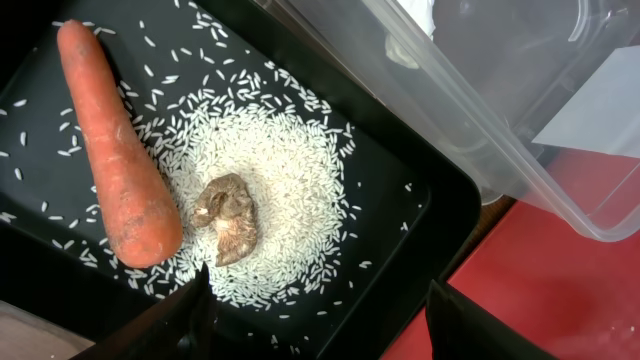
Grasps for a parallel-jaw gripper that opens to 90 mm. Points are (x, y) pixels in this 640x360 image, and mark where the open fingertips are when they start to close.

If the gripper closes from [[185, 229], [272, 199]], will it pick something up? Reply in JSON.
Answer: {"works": false, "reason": "blocked"}

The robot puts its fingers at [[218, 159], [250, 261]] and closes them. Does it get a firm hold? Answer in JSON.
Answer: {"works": true}

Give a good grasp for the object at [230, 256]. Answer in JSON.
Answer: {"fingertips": [[199, 154], [259, 265]]}

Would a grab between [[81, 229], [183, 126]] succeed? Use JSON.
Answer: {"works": true}

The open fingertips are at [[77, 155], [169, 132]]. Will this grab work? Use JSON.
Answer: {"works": true}

